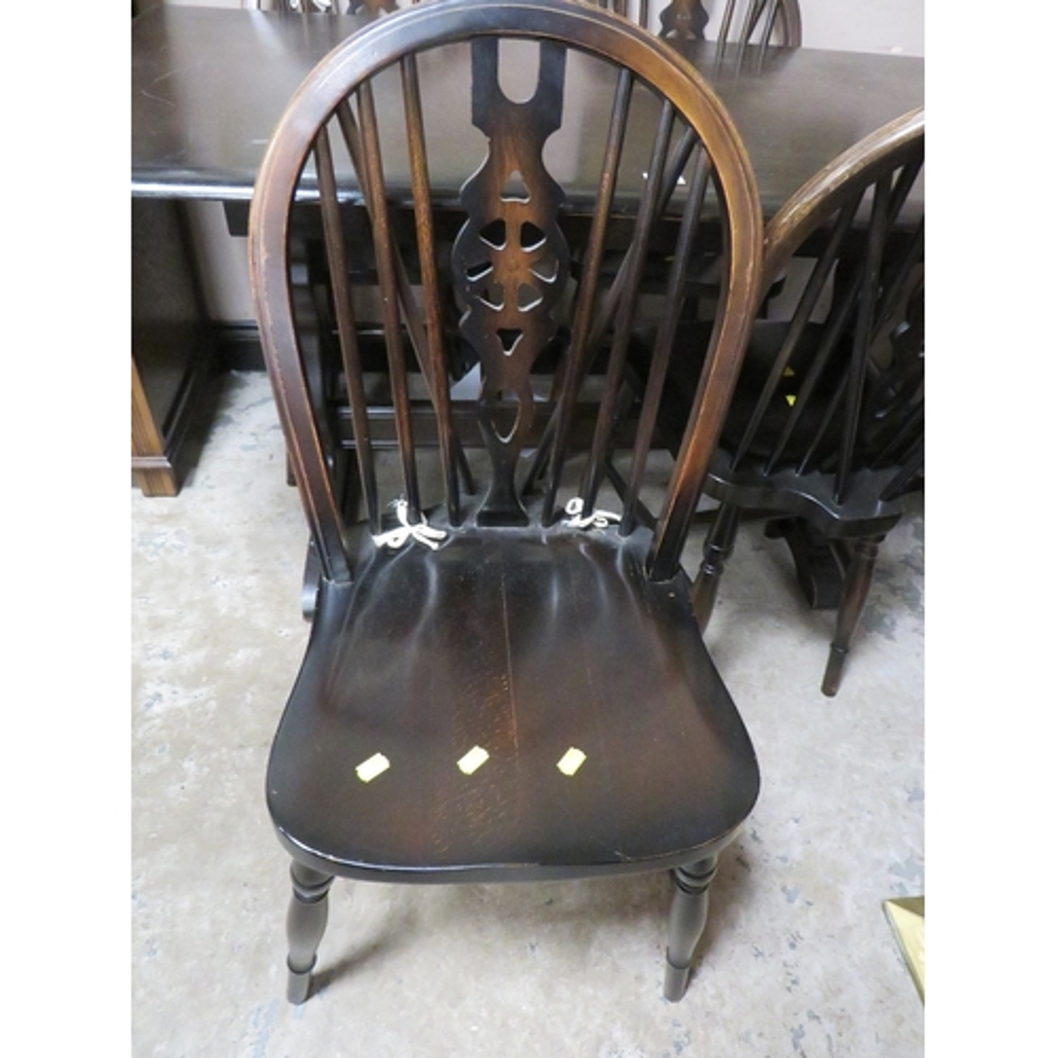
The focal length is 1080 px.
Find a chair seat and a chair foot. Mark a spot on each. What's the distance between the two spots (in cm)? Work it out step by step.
Chair seat: pixel (513, 703), depth ≈ 104.3 cm
Chair foot: pixel (686, 923), depth ≈ 114.3 cm
Offset across the image ≈ 30.9 cm
Depth offset = 114.3 - 104.3 = 10.0 cm
Total distance = √(offset across the image² + depth offset²) = √(30.9² + 10.0²) = 32.5 cm
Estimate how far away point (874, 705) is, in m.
1.594
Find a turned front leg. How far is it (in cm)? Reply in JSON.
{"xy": [851, 610], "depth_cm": 151.8}
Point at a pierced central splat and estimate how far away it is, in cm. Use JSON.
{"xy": [513, 259], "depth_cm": 101.5}
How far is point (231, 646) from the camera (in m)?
1.593
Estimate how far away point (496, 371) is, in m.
1.075
